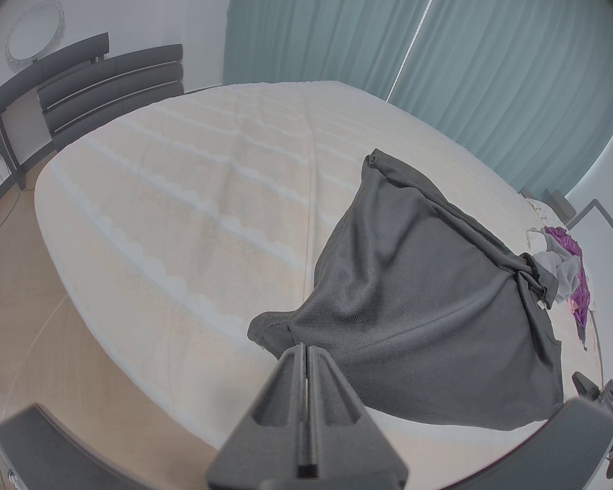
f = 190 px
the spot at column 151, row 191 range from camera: 176 millimeters
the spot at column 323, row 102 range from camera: 527 millimeters
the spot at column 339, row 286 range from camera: 139 millimeters
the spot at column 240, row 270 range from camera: 153 millimeters
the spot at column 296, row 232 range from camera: 189 millimeters
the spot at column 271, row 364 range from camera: 118 millimeters
